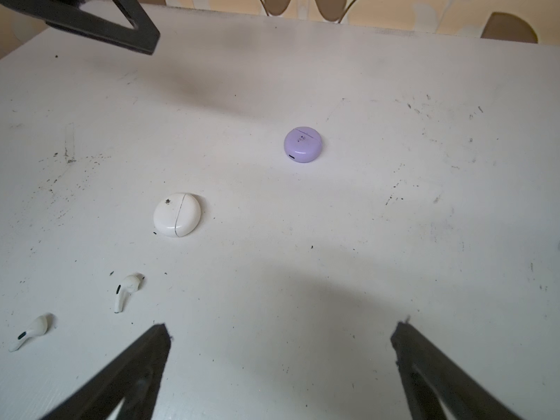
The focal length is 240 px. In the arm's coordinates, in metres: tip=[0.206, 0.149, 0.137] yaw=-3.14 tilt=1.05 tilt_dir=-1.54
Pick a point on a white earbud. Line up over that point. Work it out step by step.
White earbud: at (37, 328)
Spot straight below the gripper: (285, 355)
Gap right in the picture ≈ -0.225 m
Gap up in the picture ≈ 0.021 m
Picture right, in the arm's axes = (cos(yaw), sin(yaw)) = (cos(-3.14), sin(-3.14)) = (-1.000, -0.002)
Picture up, in the arm's axes = (-sin(yaw), cos(yaw)) = (0.002, -1.000)
Move = gap right × picture right + gap up × picture up = -0.225 × (-1.000, -0.002) + 0.021 × (0.002, -1.000) = (0.225, -0.021) m
New position = tip + move = (0.206, 0.149) + (0.225, -0.021) = (0.431, 0.128) m
Length of the move = √(0.225² + (-0.021)²) = 0.226 m
Lined up to begin with (within 0.02 m)? 0.226 ≥ 0.02, so no
